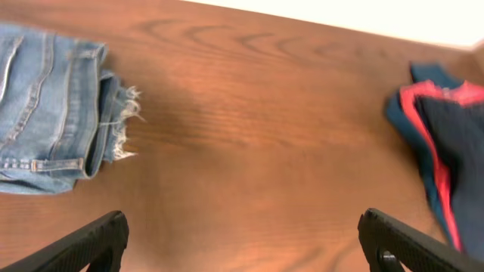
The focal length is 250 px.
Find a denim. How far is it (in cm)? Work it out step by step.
Pixel: (68, 105)
Endpoints: (69, 38), (69, 190)
Apparent size = 190 − 38 = 152 px
Physical size ≈ 20.6 cm
Depth = focal length × physical size / apparent size = 250 × 20.6 / 152 = 33.9 cm
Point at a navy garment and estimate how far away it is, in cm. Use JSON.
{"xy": [426, 72], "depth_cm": 70.0}
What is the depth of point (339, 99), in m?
0.558
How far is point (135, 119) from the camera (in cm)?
39.1
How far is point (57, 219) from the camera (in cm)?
30.6
